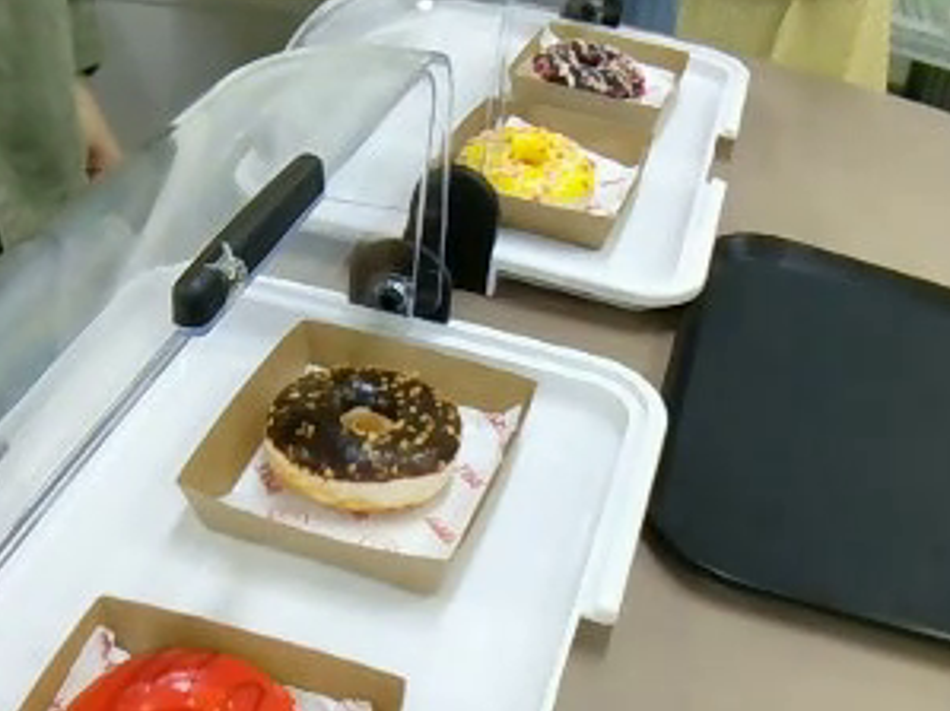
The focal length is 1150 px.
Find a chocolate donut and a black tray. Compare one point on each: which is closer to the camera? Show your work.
Chocolate donut: pixel (360, 439), depth: about 56.4 cm
Black tray: pixel (875, 458), depth: about 66.1 cm
Compare the depths: 56.4 < 66.1
Answer: chocolate donut
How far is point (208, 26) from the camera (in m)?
1.09
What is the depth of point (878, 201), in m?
0.91
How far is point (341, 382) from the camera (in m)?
0.59
